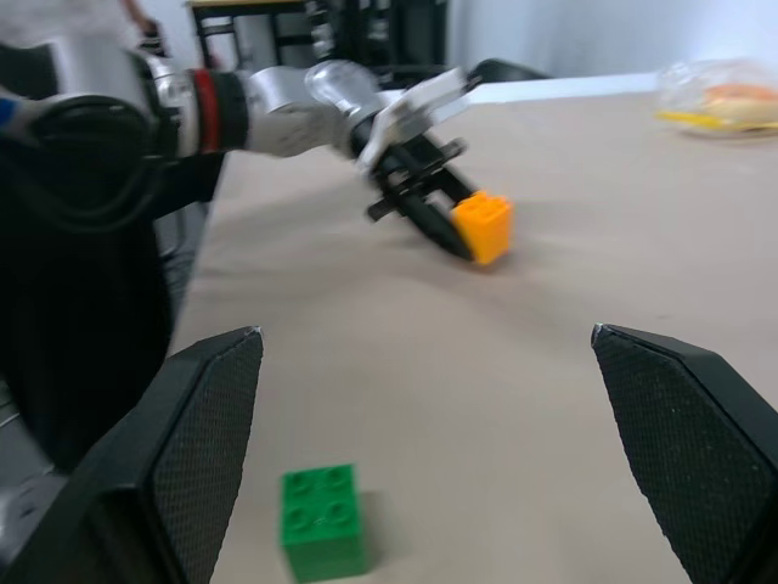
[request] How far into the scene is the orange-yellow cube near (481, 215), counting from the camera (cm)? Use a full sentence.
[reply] The orange-yellow cube near (481, 215) sits 34.4 cm from the camera.
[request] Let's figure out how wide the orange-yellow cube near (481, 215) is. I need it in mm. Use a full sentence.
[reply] The orange-yellow cube near (481, 215) is approximately 40 mm in width.
